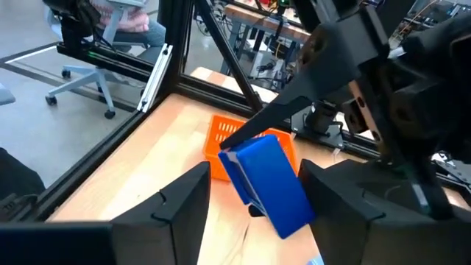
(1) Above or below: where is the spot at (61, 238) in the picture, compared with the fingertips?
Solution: below
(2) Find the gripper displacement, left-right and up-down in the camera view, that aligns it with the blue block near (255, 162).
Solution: left 0.3cm; up 1.4cm
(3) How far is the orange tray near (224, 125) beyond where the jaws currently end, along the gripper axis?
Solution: 32.5cm
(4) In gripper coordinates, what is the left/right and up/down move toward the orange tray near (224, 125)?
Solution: left 2.9cm; down 9.2cm
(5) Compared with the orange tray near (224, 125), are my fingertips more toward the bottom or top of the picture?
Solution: bottom
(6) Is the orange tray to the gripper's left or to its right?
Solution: left
